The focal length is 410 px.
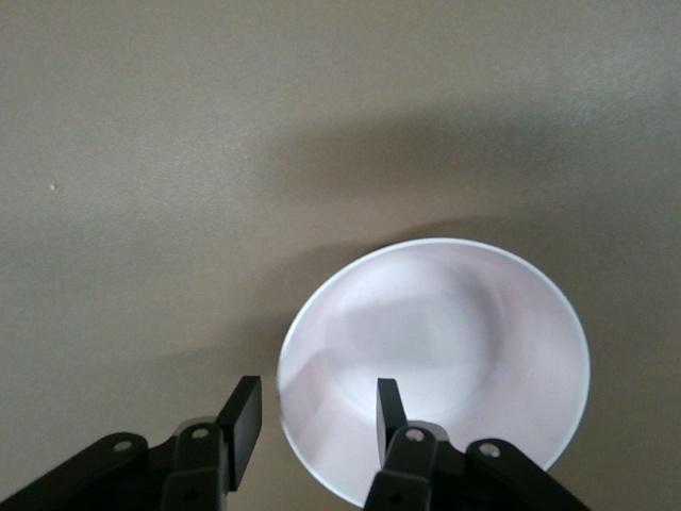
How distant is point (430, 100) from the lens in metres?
0.176

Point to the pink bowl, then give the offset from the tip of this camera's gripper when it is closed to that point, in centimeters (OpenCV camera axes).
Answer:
(447, 352), offset (5.9, -1.8, 3.1)

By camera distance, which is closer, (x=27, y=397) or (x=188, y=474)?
(x=188, y=474)

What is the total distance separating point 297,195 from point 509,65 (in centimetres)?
10.6

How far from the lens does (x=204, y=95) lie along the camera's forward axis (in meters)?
0.174

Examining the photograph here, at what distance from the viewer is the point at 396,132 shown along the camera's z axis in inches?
7.02

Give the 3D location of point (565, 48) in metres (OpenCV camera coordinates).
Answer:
(0.093, -0.089, 0.172)

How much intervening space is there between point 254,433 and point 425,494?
0.283 ft

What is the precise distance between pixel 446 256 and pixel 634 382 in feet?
0.396

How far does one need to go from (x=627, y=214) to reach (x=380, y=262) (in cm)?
11.5

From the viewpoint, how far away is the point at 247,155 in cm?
18.0

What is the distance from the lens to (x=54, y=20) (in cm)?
16.8

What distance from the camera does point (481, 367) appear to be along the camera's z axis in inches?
7.69

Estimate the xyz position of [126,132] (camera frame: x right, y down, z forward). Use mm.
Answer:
(-94, -55, 177)

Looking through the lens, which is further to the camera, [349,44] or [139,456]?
[349,44]

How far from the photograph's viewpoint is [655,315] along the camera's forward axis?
197mm

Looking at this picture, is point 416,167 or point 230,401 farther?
point 416,167

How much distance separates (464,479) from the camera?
4.12 inches
